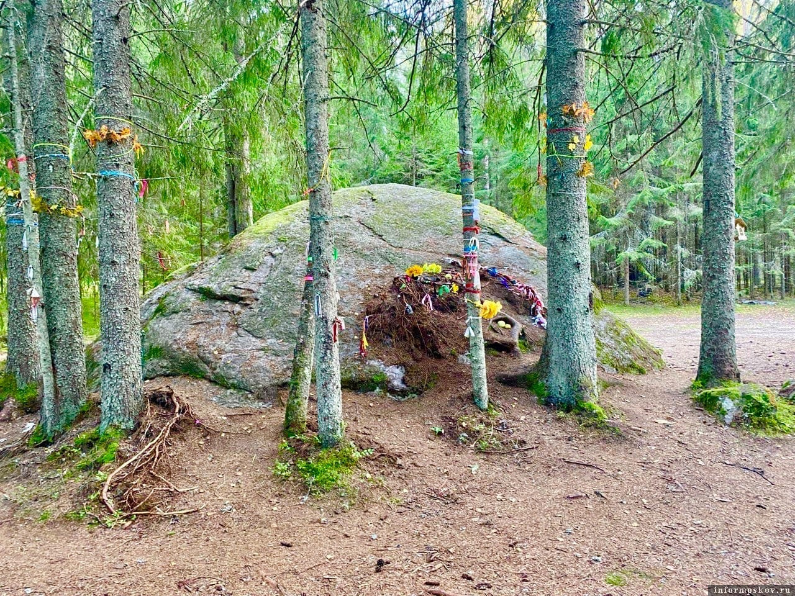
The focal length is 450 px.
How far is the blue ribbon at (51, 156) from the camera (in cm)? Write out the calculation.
Edge pixels: (35, 156), (68, 156)
True size ≈ 32.7 cm
Apparent size = 68 - 35 = 33 px
Distance = focal length × true size / apparent size = 450 × 32.7 / 33 = 445.9 cm
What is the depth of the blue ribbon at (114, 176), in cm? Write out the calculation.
Edge pixels: (98, 171), (135, 180)
True size ≈ 33.5 cm
Apparent size = √((135 - 98)² + (180 - 171)²) = 38 px
Distance = focal length × true size / apparent size = 450 × 33.5 / 38 = 396.7 cm
